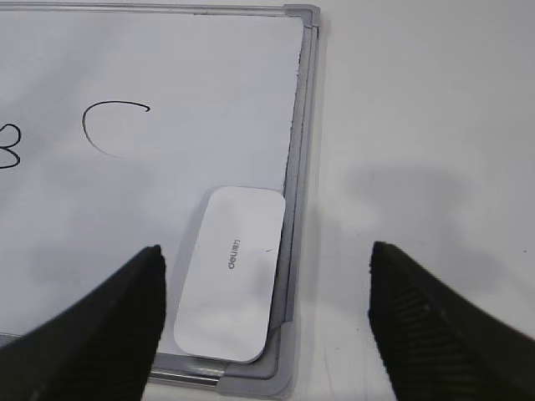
Q: How wide does the white eraser measure in m? Tell me briefly.
A: The white eraser: about 0.061 m.
Q: Need to know how long the white eraser is before moving on. I need it in m. Answer in a sentence.
A: It's about 0.133 m long.
Q: Looking at this photo, what's the depth of the white eraser in m? Answer in a sentence.
A: I'd say 0.286 m.
